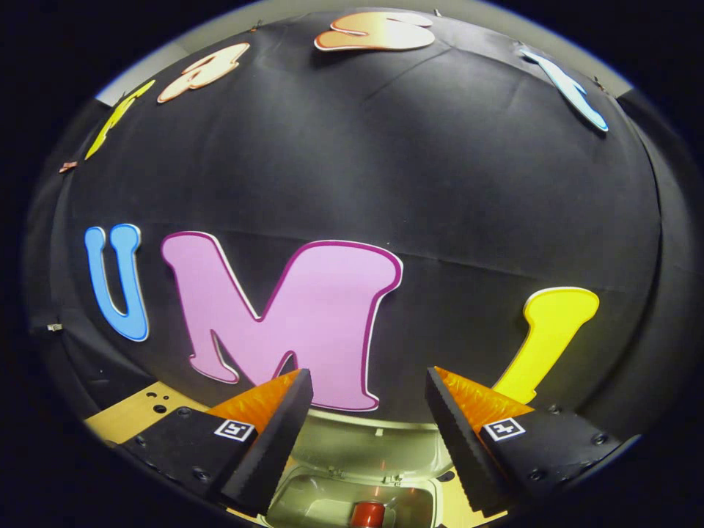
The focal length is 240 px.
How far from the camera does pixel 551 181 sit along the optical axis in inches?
7.62

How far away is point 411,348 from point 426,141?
27.3 cm

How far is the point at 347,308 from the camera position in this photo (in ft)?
0.858

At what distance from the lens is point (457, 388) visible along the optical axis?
0.103m

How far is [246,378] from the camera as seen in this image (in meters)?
0.316

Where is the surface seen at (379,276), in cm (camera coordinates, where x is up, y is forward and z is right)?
(-1.4, 24.9, 2.9)

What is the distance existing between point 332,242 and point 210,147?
0.761ft

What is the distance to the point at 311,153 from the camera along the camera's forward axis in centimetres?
23.0

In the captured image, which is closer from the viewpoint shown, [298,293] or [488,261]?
[488,261]

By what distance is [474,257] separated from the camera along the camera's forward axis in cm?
23.1

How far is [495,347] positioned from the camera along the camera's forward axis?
25.1 cm

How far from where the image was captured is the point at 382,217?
0.776 feet

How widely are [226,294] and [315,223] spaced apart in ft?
0.524

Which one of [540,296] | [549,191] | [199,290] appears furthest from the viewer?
[199,290]

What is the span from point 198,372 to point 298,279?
337 mm

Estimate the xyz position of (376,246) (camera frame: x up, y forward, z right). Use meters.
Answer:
(0.021, 0.243, 0.025)

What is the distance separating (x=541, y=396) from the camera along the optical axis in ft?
0.859

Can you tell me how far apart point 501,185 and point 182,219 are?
1.327ft

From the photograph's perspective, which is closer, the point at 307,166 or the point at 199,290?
the point at 307,166

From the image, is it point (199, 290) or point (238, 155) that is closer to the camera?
point (238, 155)

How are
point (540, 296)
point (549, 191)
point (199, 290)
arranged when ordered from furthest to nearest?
point (199, 290)
point (540, 296)
point (549, 191)

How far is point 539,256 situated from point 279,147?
1.107 feet

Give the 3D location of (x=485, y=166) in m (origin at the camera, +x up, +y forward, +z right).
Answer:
(0.123, 0.207, 0.143)
